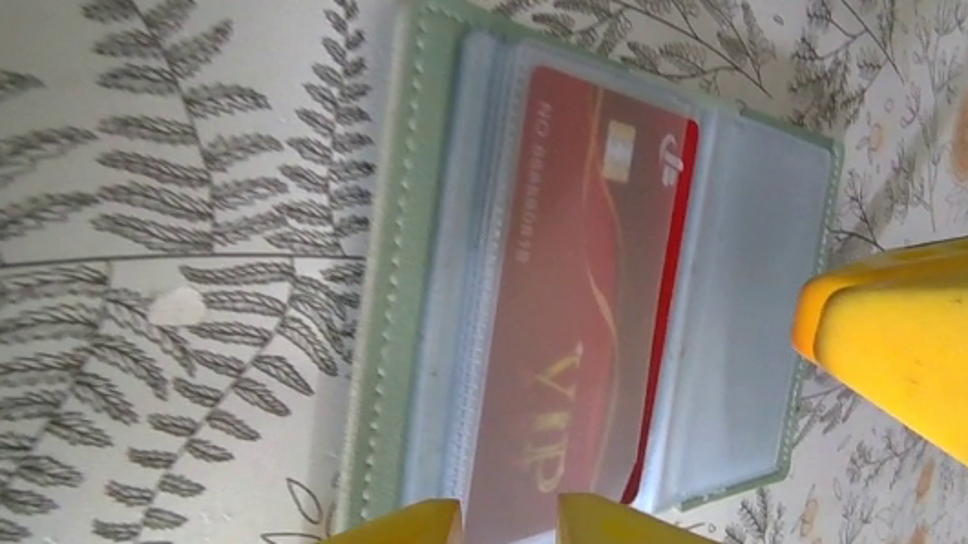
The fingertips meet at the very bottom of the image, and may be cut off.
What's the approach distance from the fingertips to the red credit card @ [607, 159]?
6.0 centimetres.
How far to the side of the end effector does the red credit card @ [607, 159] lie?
Right: 1.9 centimetres.
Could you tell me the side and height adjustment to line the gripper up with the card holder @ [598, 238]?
Right: 1.7 centimetres, up: 1.8 centimetres.
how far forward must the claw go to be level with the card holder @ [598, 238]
5.6 centimetres.
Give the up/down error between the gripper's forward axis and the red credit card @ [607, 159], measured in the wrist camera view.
Up: 3.2 centimetres.
